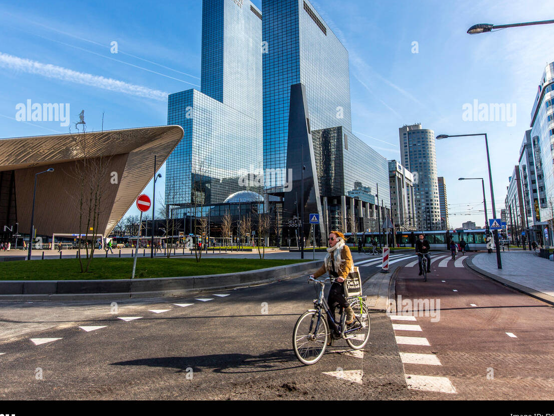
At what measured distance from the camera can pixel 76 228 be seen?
60557mm

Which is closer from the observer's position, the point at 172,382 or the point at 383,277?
the point at 172,382

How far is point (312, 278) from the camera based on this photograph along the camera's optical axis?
17.4 feet

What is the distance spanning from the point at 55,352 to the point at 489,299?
36.9 feet

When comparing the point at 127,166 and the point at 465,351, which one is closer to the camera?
the point at 465,351

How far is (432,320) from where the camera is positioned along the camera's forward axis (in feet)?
25.4

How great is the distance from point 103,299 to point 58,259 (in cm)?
986

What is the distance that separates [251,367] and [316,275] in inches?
67.4

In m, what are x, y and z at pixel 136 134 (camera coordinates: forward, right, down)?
(50.97, -21.24, -11.06)

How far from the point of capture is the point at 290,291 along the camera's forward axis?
1278 cm

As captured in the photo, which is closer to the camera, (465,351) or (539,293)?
(465,351)

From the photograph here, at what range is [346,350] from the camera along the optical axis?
18.3 ft

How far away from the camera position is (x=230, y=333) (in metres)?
6.50

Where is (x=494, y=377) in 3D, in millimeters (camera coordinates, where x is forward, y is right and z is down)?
(4349, 2658, 2077)

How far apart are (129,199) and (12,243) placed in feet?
69.4

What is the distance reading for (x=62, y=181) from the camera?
5763 centimetres

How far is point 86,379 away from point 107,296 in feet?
24.1

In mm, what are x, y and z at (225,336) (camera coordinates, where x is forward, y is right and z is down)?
(6287, -950, 2343)

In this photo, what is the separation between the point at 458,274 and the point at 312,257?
14197 mm

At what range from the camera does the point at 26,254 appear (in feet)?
115
